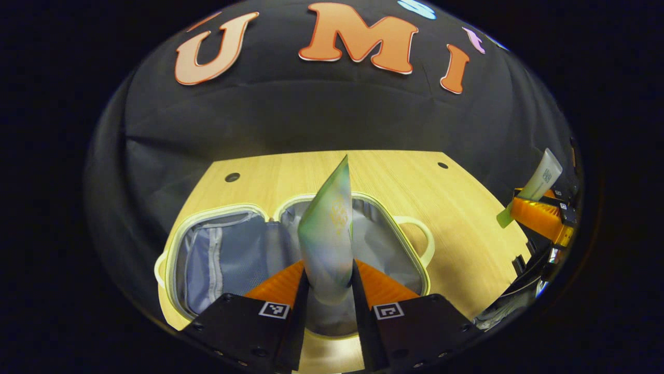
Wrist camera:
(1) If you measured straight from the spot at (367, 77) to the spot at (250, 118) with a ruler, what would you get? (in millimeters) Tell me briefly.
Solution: approx 391mm
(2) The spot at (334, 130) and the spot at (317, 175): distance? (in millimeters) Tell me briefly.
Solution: 198mm or so.
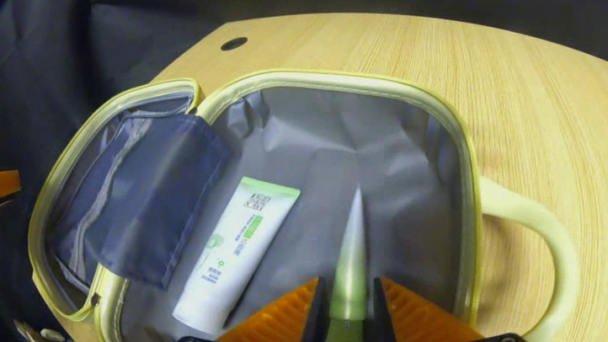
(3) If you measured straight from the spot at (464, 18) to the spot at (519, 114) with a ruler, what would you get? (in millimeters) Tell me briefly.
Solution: approx 327mm
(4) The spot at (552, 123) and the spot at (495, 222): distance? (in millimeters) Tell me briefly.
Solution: 154mm or so.
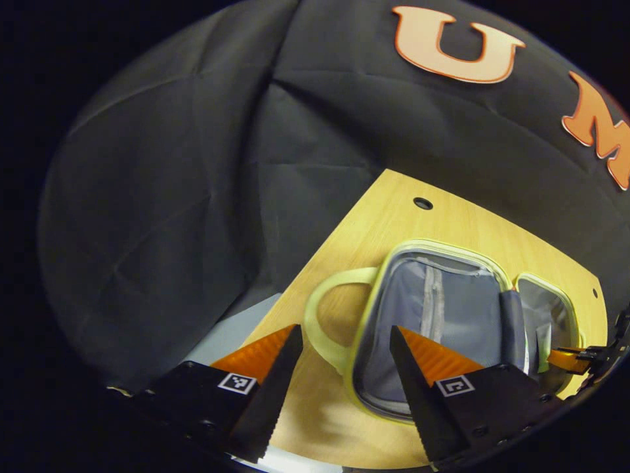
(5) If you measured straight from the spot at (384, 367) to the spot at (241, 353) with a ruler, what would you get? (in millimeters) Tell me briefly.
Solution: approx 176mm
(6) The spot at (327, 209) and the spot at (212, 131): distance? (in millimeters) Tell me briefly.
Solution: 446mm or so.
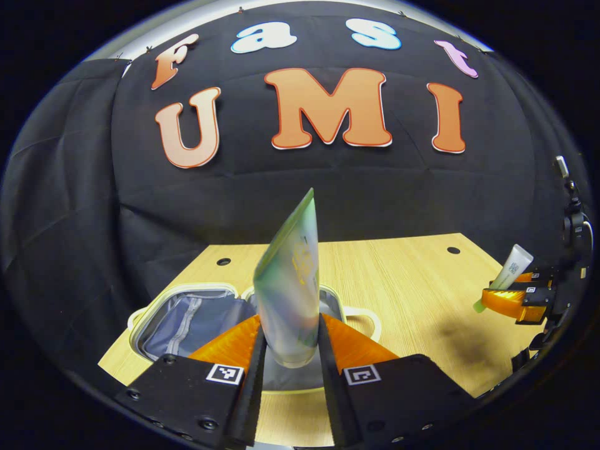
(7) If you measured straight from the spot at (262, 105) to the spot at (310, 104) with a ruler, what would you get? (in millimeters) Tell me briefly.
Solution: approx 137mm
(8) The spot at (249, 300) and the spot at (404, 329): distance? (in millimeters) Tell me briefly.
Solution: 359mm or so.
